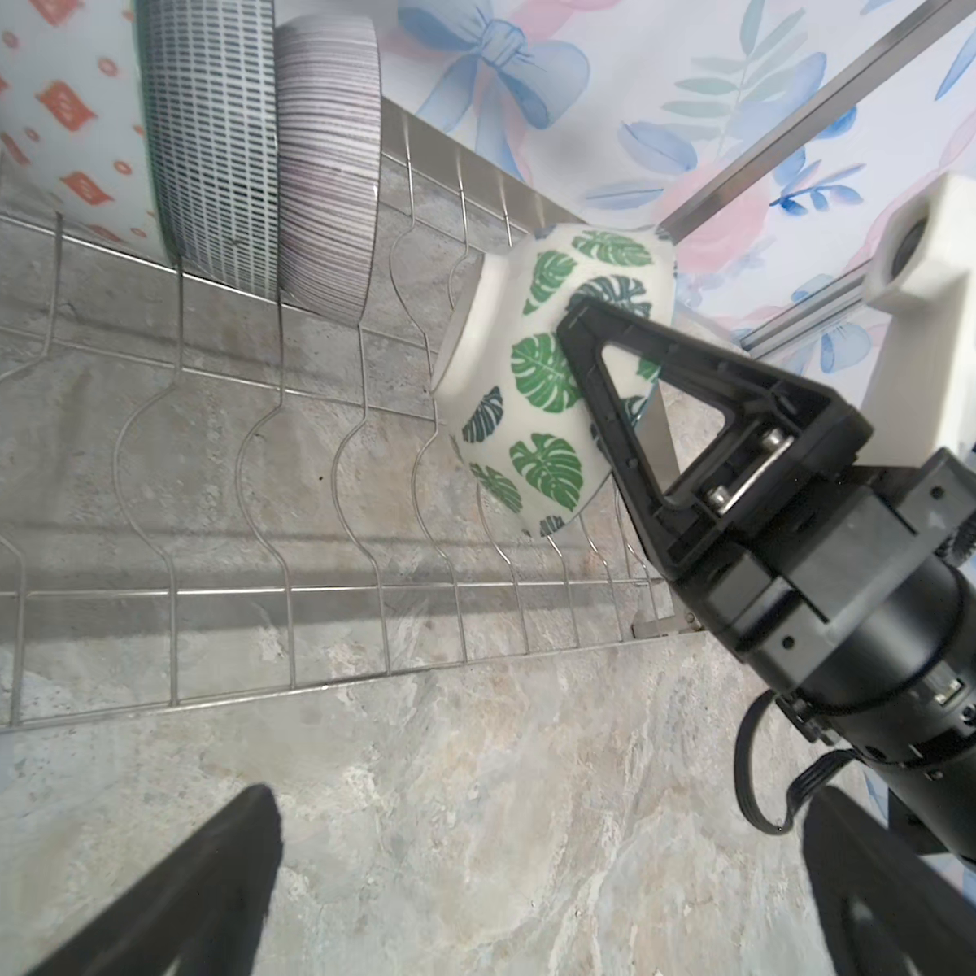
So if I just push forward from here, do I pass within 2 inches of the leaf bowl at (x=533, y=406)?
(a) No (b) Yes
b
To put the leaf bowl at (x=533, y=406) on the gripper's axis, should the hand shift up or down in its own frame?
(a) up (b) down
a
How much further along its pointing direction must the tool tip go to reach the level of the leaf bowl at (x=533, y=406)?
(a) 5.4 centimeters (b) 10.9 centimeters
b
